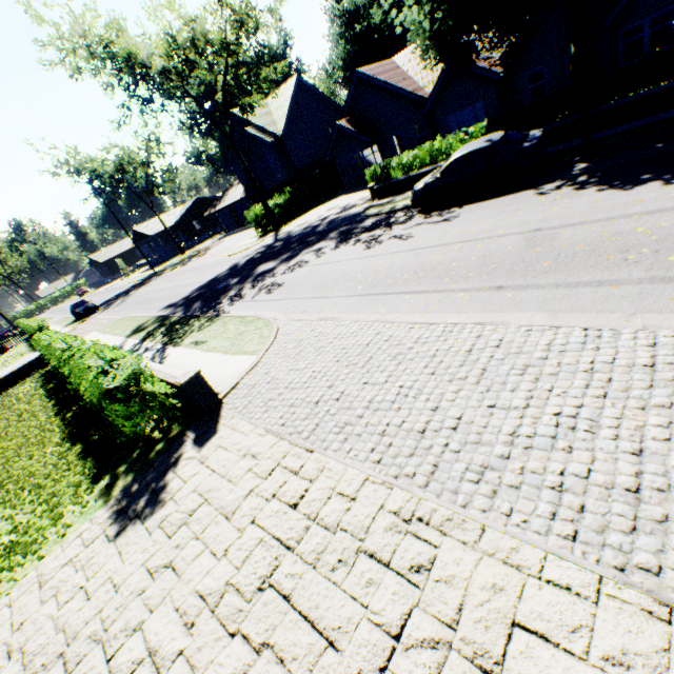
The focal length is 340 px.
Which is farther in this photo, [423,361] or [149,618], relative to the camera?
[423,361]

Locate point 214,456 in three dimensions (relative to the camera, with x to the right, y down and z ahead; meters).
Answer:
(-2.18, 2.13, 6.00)

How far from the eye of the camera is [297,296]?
11.5 m

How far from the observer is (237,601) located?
144 inches

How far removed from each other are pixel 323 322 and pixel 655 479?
6755 millimetres

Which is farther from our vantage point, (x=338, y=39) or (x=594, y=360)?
(x=338, y=39)

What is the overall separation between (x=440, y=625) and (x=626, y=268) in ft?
19.4

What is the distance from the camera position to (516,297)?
20.1 ft

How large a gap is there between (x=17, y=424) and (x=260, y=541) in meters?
14.0

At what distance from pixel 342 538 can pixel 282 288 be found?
34.8ft

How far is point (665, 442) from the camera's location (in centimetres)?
315

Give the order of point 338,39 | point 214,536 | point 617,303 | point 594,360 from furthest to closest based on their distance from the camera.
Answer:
point 338,39, point 617,303, point 214,536, point 594,360

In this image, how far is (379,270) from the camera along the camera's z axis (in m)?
10.3

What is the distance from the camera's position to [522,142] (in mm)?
11125

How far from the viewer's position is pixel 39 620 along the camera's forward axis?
15.0 feet

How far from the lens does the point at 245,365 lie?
838 centimetres

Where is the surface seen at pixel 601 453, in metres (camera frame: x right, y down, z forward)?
(2.61, 1.15, 3.32)

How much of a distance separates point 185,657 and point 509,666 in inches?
120

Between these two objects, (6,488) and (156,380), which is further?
(6,488)

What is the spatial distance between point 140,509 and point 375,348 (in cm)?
494

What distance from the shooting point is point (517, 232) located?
845 centimetres

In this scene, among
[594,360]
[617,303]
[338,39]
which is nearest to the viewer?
[594,360]

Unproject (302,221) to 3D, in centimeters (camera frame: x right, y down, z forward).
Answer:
(-272, -917, 2681)
